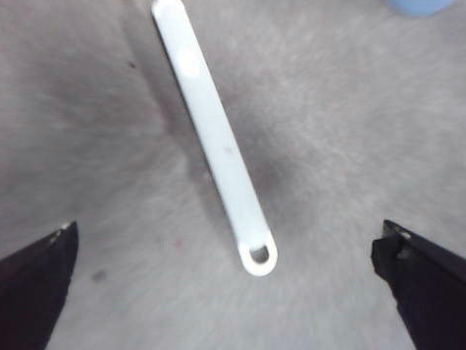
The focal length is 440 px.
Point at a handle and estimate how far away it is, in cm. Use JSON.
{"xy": [228, 168], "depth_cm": 24.2}
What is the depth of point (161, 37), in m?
0.271
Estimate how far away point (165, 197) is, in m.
0.246
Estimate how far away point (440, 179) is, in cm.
27.2
